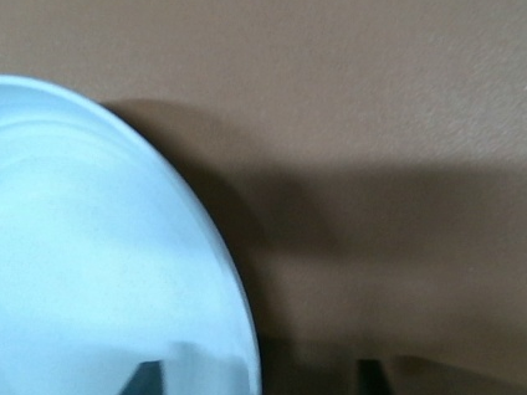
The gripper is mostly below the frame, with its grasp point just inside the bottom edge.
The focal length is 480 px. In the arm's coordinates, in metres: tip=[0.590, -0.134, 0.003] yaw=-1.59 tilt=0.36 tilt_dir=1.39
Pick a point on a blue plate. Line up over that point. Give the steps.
Blue plate: at (54, 292)
Where the gripper would land: (259, 380)
Gap right in the image ≈ -0.095 m
Gap up in the image ≈ 0.022 m
Image right, in the arm's axes = (cos(yaw), sin(yaw)) = (cos(-1.59), sin(-1.59)) = (-0.019, -1.000)
Image up, in the arm's axes = (-sin(yaw), cos(yaw)) = (1.000, -0.019)
Move = gap right · image right + gap up · image up = -0.095 · (-0.019, -1.000) + 0.022 · (1.000, -0.019) = (0.024, 0.095) m
Goal = tip + move = (0.590, -0.134) + (0.024, 0.095) = (0.614, -0.039) m
Length of the move = √(0.024² + 0.095²) = 0.098 m
Already lined up (within 0.02 m)? 0.098 ≥ 0.02, so no
